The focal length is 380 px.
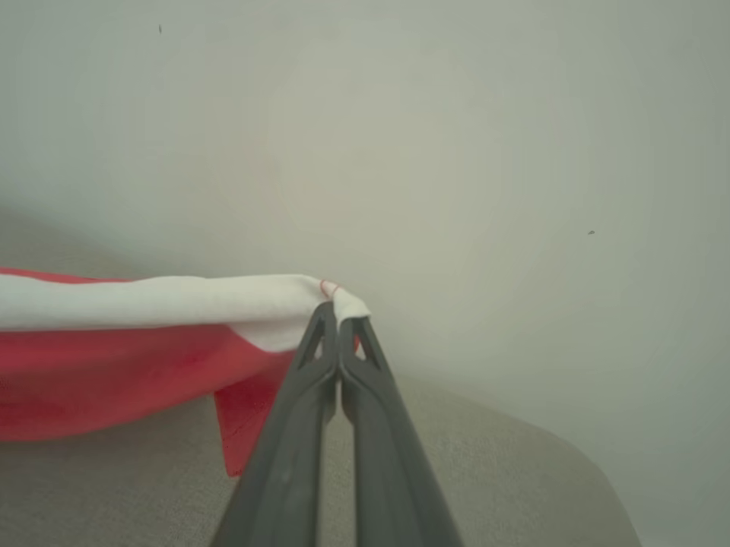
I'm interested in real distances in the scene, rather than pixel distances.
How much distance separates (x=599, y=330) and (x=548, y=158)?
235mm

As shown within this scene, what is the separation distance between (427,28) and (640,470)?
26.95 inches

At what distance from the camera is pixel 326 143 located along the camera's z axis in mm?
463

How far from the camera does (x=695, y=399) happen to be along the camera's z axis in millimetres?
496

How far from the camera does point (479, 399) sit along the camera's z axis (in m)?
0.563

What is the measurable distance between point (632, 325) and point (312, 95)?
48.9 centimetres

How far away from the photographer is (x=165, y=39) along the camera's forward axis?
45.2 centimetres

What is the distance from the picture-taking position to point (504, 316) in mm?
506

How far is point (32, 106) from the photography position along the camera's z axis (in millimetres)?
516

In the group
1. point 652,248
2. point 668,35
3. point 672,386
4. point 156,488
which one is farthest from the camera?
point 672,386

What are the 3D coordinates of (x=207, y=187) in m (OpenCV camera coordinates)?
(-0.217, -0.119, 0.515)

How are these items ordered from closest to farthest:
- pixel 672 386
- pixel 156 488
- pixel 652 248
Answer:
1. pixel 156 488
2. pixel 652 248
3. pixel 672 386

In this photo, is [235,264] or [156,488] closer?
[156,488]

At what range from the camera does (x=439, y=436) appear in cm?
34.9

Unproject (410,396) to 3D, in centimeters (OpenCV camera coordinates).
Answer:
(4.8, 13.1, 39.1)

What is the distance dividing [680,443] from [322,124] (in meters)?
0.669

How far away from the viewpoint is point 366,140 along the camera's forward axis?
45.4cm

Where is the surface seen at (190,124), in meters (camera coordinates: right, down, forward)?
(-0.225, -0.193, 0.485)

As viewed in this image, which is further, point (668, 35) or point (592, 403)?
point (592, 403)

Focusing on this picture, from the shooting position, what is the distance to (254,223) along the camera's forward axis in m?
0.522

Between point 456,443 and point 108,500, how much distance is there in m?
0.286

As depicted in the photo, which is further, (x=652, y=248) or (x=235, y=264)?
(x=235, y=264)
